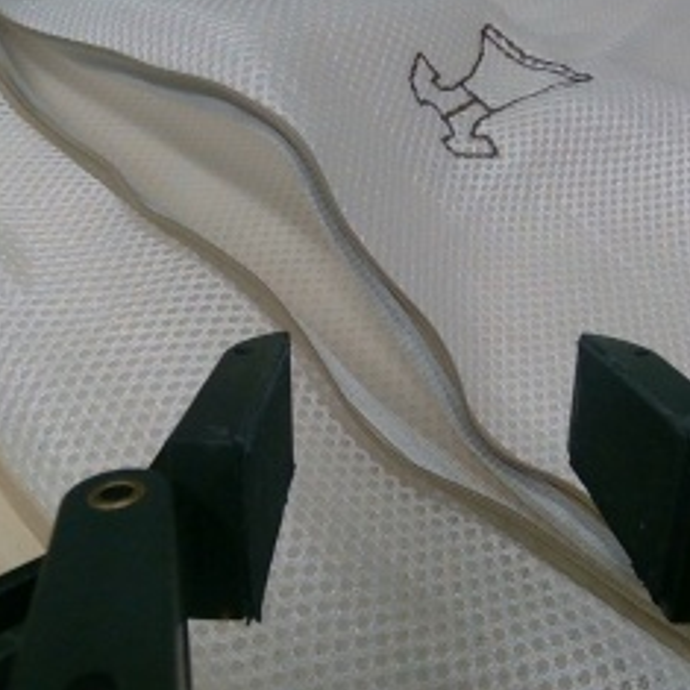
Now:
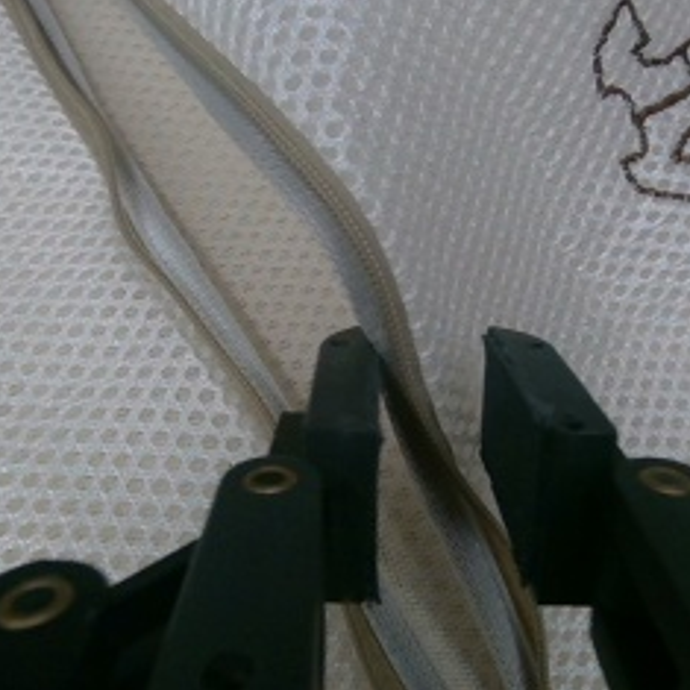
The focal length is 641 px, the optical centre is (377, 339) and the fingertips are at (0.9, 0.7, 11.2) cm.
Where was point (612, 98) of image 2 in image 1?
[426, 106]
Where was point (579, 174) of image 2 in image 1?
[418, 145]
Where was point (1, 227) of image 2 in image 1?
[68, 235]
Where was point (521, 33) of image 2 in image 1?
[364, 72]
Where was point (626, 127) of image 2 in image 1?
[438, 121]
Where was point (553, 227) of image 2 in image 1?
[410, 174]
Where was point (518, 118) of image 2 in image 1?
[375, 116]
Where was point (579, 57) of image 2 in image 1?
[402, 82]
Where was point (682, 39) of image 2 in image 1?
[459, 77]
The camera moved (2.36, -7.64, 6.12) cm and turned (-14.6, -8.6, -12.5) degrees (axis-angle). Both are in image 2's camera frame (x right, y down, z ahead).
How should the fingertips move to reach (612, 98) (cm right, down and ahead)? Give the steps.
Match in image 1: (426, 106)
Lens distortion: small
With the camera's turn undone = (426, 106) rotated by (14.6, 8.6, 12.5) degrees = (617, -82)
Parallax in y = -82 - 98 = -180 px
Pixels from centre = -82 - 339 = -421 px
Depth = (focal length * move down - pixels from centre * move ahead) / parallax = (641 * (-7.64) - (-421) * 6.12) / (-180) = (-4897.24 - (-2576.52)) / (-180) = -2320.72 / (-180) = 12.9 cm
Right of the camera = (x - centre x) * depth / focal length = (612 - 377) * 12.9 / 641 = 4.7 cm
Down from the camera = (y - centre y) * depth / focal length = (98 - 339) * 12.9 / 641 = -4.9 cm
Offset = (right, down, depth) - fingertips = (4.7, -4.9, 12.9) - (0.9, 0.7, 11.2) = (3.8, -5.6, 1.7) cm
Between the fingers? no
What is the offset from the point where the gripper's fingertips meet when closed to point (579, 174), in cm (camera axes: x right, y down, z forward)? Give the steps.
Match in image 1: (418, 145)
Lens distortion: small
With the camera's turn undone = (418, 145) rotated by (14.6, 8.6, 12.5) degrees = (594, -33)
Parallax in y = -33 - 174 = -207 px
Pixels from centre = -33 - 339 = -372 px
Depth = (focal length * move down - pixels from centre * move ahead) / parallax = (641 * (-7.64) - (-372) * 6.12) / (-207) = (-4897.24 - (-2276.64)) / (-207) = -2620.6 / (-207) = 12.7 cm
Right of the camera = (x - centre x) * depth / focal length = (579 - 377) * 12.7 / 641 = 4.0 cm
Down from the camera = (y - centre y) * depth / focal length = (174 - 339) * 12.7 / 641 = -3.3 cm
Offset = (right, down, depth) - fingertips = (4.0, -3.3, 12.7) - (0.9, 0.7, 11.2) = (3.1, -4.0, 1.5) cm
Between the fingers? no
